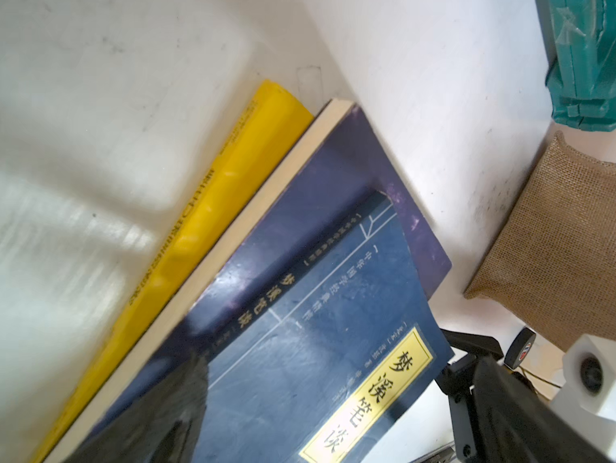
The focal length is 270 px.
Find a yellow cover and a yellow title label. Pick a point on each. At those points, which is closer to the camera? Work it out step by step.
Yellow cover: pixel (273, 122), depth ≈ 10.2 cm
Yellow title label: pixel (408, 359), depth ≈ 16.8 cm
Comparison: 10.2 < 16.8
Closer: yellow cover
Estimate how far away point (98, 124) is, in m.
0.084
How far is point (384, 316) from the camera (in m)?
0.148
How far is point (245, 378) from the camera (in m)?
0.111
